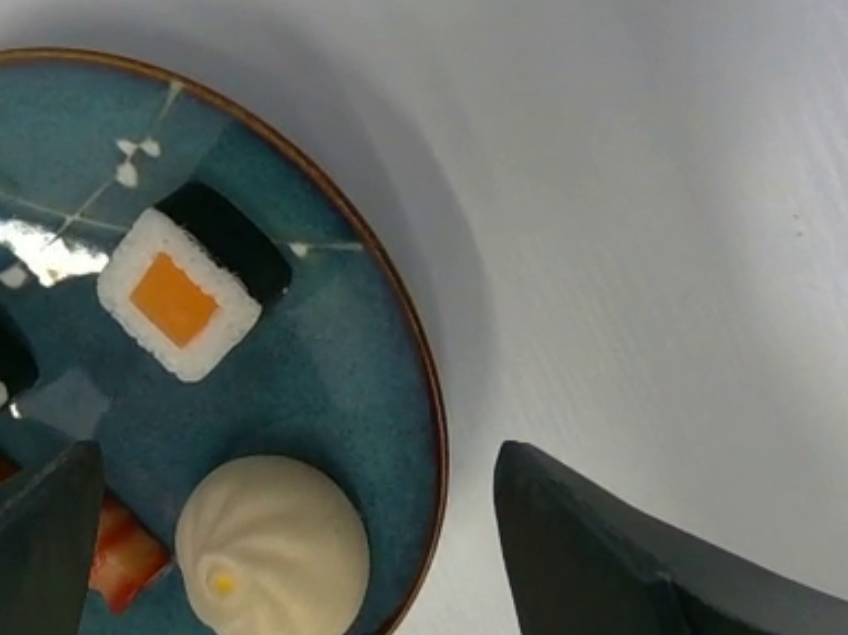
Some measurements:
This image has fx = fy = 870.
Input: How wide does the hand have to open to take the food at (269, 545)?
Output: Just about 56 mm.
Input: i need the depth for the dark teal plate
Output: I'd say 239 mm.
